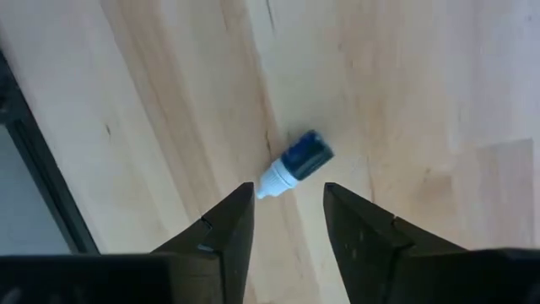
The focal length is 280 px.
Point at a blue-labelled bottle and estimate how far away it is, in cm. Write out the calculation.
Location: (308, 154)
Endpoints: (280, 156), (300, 180)
Size in the image = √((300 − 280)² + (180 − 156)²) = 31 px
True size ≈ 1.7 cm
Distance = focal length × true size / size in the image = 280 × 1.7 / 31 = 15.4 cm
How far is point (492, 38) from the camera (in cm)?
13.5
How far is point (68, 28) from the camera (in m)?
0.147
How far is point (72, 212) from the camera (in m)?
0.179
